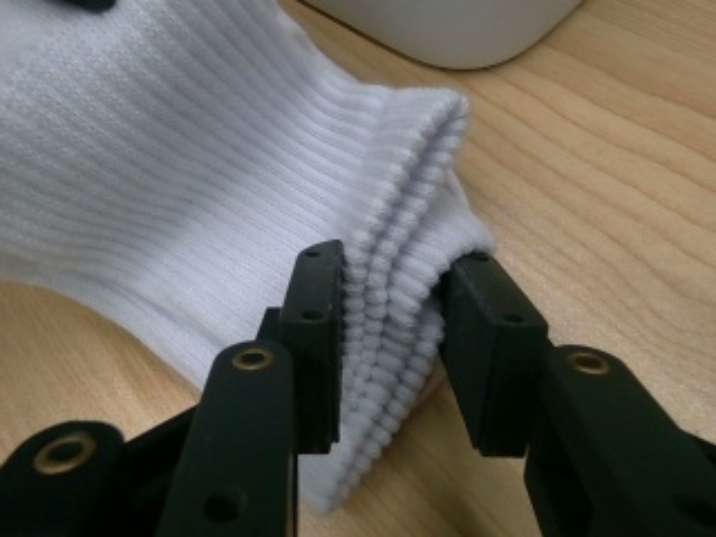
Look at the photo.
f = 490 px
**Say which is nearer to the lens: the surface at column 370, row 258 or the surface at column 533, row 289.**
surface at column 370, row 258

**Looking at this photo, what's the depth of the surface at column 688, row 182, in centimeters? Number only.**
12.6

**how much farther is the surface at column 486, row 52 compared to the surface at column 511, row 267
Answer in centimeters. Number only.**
2.0

